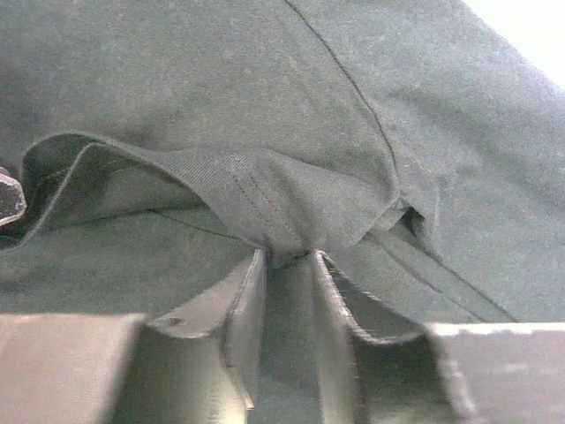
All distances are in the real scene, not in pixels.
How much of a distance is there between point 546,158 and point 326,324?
163mm

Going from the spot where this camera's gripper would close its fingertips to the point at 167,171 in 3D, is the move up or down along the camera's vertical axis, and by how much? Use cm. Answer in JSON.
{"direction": "up", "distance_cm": 3.6}

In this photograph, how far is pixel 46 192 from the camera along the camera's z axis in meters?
0.14

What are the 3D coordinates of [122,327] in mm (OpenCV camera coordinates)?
(-16, 11, 34)

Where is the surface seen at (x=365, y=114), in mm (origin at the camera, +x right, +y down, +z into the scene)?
(31, -42, 140)

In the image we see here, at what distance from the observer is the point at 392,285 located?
0.605ft

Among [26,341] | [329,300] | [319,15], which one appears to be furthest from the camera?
[319,15]

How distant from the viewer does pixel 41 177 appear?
0.14 m

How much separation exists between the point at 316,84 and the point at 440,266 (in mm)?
117

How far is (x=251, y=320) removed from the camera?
0.331 feet

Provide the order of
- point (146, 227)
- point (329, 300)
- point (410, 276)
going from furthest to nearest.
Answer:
point (410, 276) > point (146, 227) > point (329, 300)

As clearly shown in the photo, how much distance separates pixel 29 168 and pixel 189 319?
0.350ft

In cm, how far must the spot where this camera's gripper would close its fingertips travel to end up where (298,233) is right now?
1.2

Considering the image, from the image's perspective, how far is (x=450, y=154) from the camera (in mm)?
163

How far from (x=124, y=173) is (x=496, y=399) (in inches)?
5.98

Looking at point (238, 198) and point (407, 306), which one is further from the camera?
point (407, 306)

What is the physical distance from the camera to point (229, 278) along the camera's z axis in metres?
0.11

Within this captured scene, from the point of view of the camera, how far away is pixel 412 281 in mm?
186

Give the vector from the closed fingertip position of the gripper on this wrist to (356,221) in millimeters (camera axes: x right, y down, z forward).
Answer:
(31, -16, 3)

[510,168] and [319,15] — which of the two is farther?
[510,168]

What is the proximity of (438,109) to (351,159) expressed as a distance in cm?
4.4

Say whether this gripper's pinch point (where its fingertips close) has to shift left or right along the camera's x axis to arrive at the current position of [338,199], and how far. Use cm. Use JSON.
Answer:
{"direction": "right", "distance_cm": 2.2}

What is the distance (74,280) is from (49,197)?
0.132 ft

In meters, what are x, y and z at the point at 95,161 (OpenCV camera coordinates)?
(-0.077, -0.022, 0.137)

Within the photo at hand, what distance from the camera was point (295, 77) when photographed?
14.2 cm

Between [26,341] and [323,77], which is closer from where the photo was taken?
[26,341]

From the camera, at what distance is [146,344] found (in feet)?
0.12
